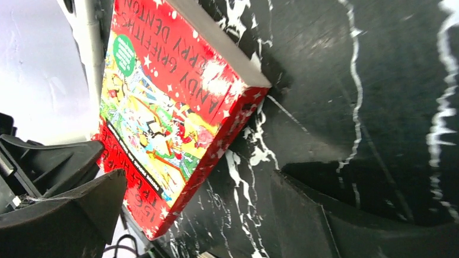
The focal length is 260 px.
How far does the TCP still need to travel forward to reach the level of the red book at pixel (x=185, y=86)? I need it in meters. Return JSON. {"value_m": 0.047}
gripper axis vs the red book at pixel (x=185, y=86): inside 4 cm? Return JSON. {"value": true}
